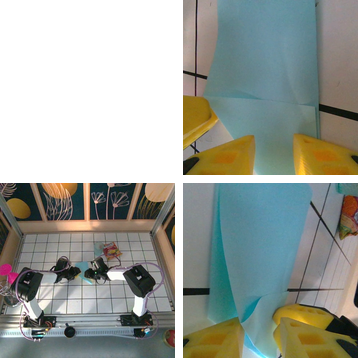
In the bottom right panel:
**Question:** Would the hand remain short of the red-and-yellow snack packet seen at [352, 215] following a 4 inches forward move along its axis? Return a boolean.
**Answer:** true

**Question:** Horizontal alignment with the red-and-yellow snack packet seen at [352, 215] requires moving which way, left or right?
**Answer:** My answer: right.

